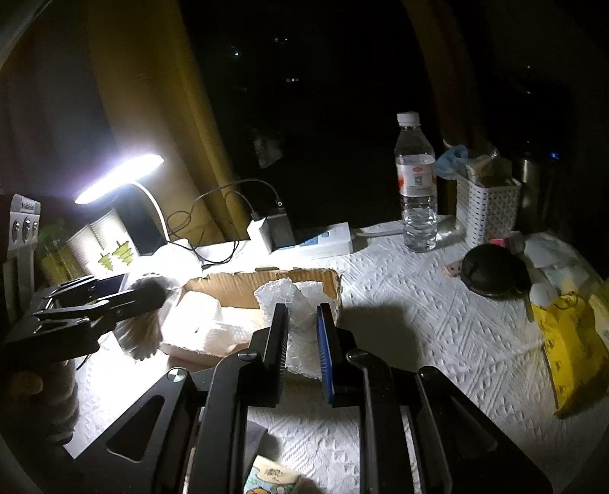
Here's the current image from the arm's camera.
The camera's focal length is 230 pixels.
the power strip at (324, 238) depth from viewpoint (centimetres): 42.9
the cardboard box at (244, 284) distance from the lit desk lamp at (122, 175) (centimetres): 24.6
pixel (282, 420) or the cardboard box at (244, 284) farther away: cardboard box at (244, 284)
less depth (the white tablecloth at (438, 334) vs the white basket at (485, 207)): white tablecloth
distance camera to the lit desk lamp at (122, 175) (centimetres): 25.1
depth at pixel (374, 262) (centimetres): 37.3
